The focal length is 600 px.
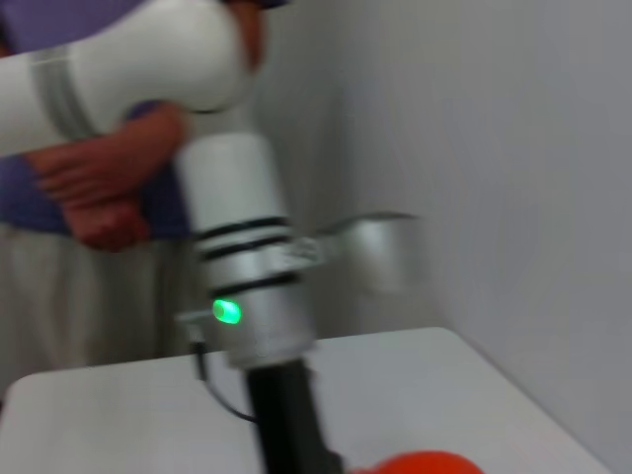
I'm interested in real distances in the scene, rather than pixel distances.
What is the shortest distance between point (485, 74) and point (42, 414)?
1.988ft

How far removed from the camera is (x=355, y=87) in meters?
0.98

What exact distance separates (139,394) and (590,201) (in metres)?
0.51

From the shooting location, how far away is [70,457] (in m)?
0.57

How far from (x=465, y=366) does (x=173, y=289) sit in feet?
1.60

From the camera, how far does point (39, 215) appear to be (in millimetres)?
849

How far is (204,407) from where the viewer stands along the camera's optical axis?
25.58 inches

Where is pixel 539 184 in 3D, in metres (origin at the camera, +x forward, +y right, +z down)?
(0.619, 0.223, -0.056)

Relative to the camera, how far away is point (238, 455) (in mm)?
577

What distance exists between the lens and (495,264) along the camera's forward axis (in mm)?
709

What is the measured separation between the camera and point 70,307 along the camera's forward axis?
91.1cm

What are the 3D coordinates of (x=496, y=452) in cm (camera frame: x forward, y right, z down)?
(59.0, 17.0, 21.0)

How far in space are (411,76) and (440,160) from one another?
13.0cm

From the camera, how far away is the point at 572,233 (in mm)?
587

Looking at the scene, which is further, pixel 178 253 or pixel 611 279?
pixel 178 253

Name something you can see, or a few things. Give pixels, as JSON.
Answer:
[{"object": "orange", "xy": [419, 464]}]

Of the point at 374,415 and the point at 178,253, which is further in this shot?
the point at 178,253
